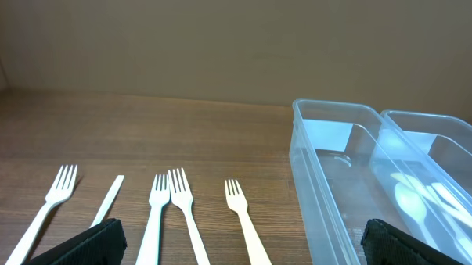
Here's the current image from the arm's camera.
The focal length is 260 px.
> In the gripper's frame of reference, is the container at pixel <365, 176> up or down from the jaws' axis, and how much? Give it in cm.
down 16.1 centimeters
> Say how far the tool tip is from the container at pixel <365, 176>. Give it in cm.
around 37.3 centimeters
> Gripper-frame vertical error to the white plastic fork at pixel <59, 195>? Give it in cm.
down 13.2 centimeters
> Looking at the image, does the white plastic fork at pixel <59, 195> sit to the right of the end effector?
no
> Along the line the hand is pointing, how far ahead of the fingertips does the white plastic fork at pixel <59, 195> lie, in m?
around 0.187 meters
